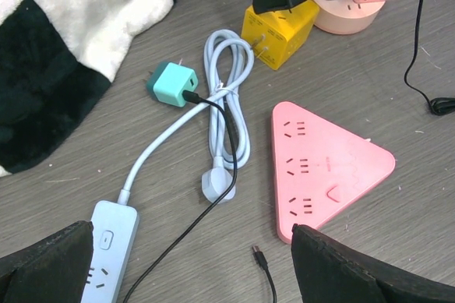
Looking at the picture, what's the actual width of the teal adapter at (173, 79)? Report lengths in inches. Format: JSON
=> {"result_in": 2.0}
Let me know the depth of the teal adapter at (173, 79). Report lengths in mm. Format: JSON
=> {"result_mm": 369}
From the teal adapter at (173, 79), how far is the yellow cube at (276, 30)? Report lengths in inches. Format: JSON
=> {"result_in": 4.8}
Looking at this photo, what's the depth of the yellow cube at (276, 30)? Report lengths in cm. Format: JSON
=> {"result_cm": 35.7}
